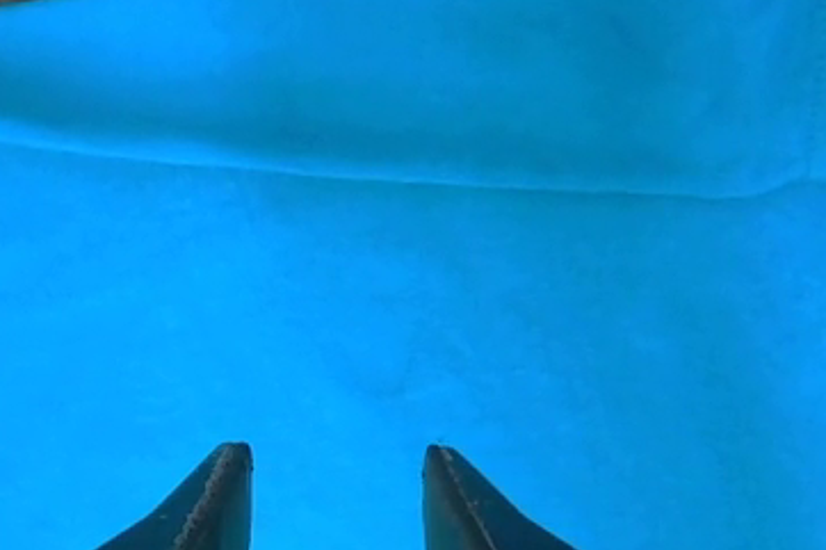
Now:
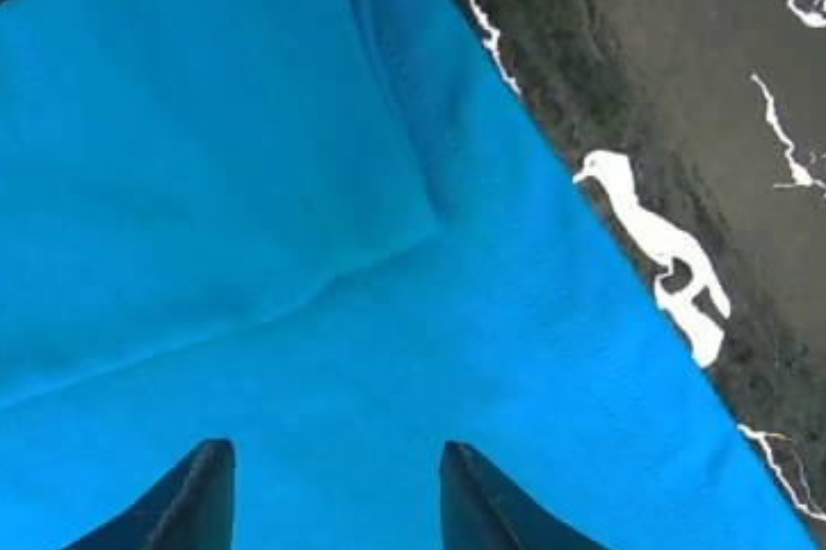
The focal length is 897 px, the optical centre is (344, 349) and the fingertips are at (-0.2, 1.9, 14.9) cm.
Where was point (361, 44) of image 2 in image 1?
out of view
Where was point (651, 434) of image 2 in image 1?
out of view
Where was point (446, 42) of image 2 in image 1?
out of view
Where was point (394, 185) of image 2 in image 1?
out of view
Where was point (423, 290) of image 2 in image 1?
out of view
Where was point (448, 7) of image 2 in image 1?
out of view
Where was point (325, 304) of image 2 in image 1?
[769, 199]
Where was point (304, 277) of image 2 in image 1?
[767, 172]
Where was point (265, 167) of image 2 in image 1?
[786, 72]
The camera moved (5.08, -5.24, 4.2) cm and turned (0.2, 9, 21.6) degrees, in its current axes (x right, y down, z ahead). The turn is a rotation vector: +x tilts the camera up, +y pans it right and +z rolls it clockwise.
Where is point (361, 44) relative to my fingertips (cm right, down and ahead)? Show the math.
Same point in image 1: out of view, so can't triangulate
Estimated depth: about 15.7 cm
Right of the camera = (x - centre x) * depth / focal length = (361 - 344) * 15.7 / 897 = 0.3 cm
Down from the camera = (y - centre y) * depth / focal length = (44 - 349) * 15.7 / 897 = -5.3 cm
Offset = (right, down, depth) - fingertips = (0.3, -5.3, 15.7) - (-0.2, 1.9, 14.9) = (0.5, -7.2, 0.8) cm
Would the fingertips close on that exact spot? no
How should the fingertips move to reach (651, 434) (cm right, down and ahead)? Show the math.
Same point in image 1: out of view, so can't triangulate
Estimated depth: about 19.0 cm
Right of the camera = (x - centre x) * depth / focal length = (651 - 344) * 19.0 / 897 = 6.5 cm
Down from the camera = (y - centre y) * depth / focal length = (434 - 349) * 19.0 / 897 = 1.8 cm
Offset = (right, down, depth) - fingertips = (6.5, 1.8, 19.0) - (-0.2, 1.9, 14.9) = (6.7, -0.1, 4.1) cm
Would the fingertips close on that exact spot? no
